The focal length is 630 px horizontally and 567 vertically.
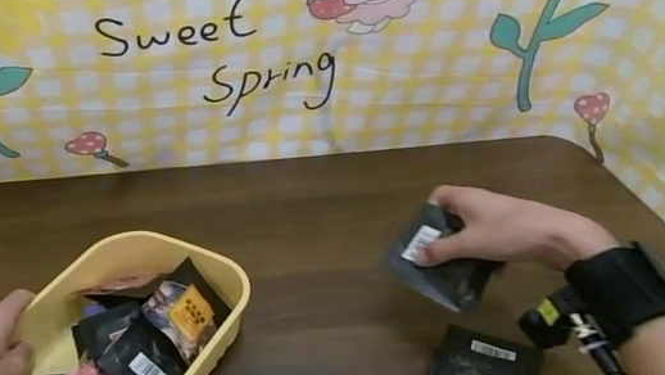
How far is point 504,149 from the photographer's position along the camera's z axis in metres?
0.885

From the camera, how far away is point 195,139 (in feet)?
2.478

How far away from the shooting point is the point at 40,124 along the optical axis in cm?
64.8

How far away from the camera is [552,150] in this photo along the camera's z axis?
2.901 feet

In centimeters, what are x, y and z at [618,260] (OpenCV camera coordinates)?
(17.5, 5.1, 43.5)

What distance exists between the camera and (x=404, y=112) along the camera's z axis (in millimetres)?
806

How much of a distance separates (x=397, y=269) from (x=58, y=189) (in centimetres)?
46.5

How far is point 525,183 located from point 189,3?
0.454 metres

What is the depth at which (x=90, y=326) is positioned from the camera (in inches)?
18.72

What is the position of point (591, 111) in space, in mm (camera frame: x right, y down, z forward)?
(307, -103, 841)

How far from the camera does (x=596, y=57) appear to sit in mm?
797

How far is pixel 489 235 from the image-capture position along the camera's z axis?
1.626ft

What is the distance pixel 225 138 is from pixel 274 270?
22.4cm

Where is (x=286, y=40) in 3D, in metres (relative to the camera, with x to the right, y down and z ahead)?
(-0.050, -0.173, 0.670)

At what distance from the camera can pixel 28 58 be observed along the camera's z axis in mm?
565
